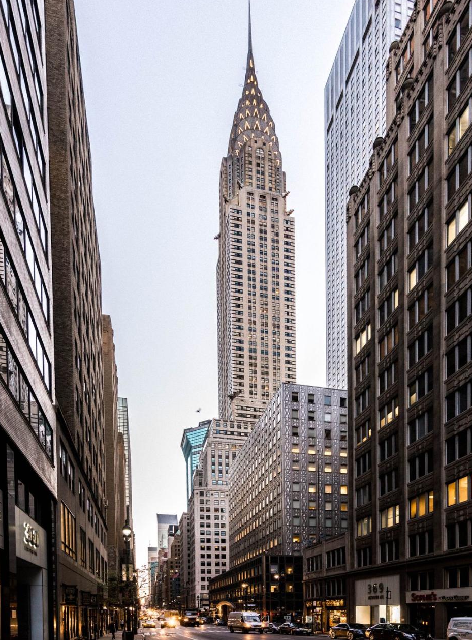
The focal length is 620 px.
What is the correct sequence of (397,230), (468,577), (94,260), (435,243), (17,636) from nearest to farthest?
(17,636) < (468,577) < (435,243) < (397,230) < (94,260)

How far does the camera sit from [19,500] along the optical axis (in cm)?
2719

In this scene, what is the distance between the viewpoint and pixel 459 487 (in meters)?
44.0

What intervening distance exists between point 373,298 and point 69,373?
34585 millimetres

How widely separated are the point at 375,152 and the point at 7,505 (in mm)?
57149

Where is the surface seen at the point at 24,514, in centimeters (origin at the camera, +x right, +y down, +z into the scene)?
(-893, 821, 2627)

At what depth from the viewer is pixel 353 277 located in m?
74.3

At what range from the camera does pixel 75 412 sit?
48553 millimetres

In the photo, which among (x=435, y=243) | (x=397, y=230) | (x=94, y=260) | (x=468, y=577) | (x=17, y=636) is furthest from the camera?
(x=94, y=260)

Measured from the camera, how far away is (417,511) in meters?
50.9

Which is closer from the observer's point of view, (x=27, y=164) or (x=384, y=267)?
(x=27, y=164)

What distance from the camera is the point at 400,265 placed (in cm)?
5860

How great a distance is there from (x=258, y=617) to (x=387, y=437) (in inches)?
1075

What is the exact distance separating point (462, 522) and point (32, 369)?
31459mm

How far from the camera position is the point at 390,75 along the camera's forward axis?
69.7m

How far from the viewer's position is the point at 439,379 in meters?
48.2

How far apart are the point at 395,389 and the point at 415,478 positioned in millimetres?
9176

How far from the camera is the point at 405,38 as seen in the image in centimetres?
6511

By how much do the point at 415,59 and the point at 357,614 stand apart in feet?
183

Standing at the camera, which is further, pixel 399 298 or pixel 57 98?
pixel 399 298

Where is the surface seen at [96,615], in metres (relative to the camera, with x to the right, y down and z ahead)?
(-13.46, 28.41, 60.00)

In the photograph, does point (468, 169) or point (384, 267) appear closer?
point (468, 169)

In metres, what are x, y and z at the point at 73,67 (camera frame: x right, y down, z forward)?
(-14.59, -22.66, 55.80)
